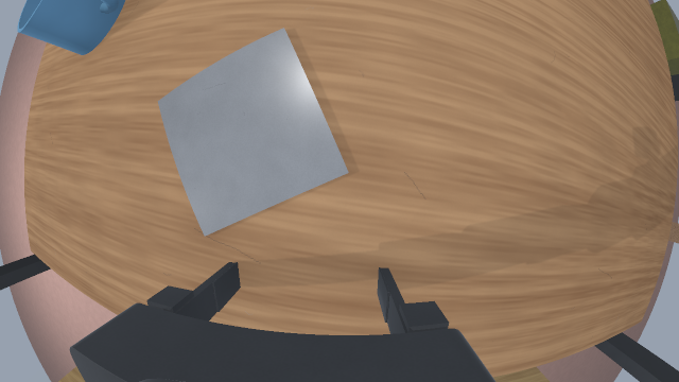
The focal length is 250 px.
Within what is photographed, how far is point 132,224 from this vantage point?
0.139 metres

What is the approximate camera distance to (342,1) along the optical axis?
12.5 cm

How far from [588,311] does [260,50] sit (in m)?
0.364

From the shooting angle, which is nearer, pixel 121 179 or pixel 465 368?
pixel 465 368

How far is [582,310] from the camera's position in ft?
0.480

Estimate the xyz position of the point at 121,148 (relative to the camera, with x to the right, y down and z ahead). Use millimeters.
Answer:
(-158, -31, 134)

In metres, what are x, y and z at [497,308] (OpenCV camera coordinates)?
(0.113, 0.084, 0.144)

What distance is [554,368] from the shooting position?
109.4 cm

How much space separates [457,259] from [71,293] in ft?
8.138

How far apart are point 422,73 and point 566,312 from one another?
24.0cm

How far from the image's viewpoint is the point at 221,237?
139 mm

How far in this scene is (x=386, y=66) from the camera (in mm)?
129

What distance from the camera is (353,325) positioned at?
0.473 feet

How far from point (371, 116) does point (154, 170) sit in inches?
5.58

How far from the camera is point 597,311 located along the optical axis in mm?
148

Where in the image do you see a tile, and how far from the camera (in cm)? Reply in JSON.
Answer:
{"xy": [248, 134], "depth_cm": 13.0}
